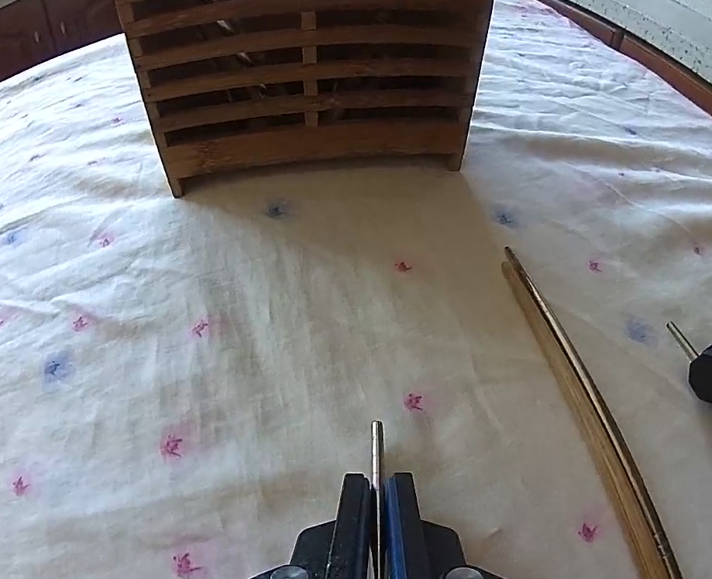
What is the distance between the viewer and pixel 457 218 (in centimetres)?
20.1

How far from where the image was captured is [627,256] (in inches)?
7.58

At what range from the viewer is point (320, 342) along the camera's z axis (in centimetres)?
15.7

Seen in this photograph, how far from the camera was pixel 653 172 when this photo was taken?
242mm

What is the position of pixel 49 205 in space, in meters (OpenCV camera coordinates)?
(-0.159, -0.050, 0.212)

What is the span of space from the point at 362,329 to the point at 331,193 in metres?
0.076

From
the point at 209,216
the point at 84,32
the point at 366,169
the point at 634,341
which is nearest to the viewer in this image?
the point at 634,341

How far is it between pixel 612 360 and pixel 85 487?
0.183 m

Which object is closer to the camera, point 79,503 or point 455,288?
point 79,503

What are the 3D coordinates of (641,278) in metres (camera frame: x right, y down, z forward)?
(0.125, -0.009, 0.184)

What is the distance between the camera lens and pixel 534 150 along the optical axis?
0.800 feet

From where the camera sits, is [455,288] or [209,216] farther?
[209,216]

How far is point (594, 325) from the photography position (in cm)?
16.5

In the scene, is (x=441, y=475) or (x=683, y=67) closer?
(x=441, y=475)

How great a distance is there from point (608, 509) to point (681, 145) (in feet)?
0.925

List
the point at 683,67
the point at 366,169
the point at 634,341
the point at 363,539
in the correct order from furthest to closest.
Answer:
the point at 683,67
the point at 366,169
the point at 634,341
the point at 363,539

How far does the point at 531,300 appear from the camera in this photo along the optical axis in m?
0.170

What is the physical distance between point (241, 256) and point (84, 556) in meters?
0.121

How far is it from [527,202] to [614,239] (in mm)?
45

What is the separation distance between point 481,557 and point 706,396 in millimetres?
106

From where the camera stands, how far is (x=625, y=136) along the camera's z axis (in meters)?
0.271

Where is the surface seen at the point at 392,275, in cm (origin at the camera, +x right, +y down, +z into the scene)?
(1.3, -0.5, 17.8)

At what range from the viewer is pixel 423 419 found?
13.9 cm
